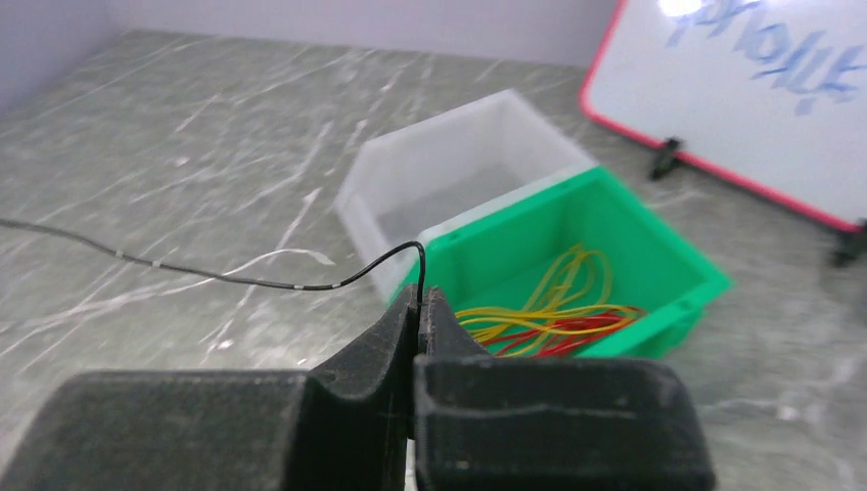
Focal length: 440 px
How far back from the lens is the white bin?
The depth is 414 millimeters.
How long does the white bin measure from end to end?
I'd say 192 millimeters.
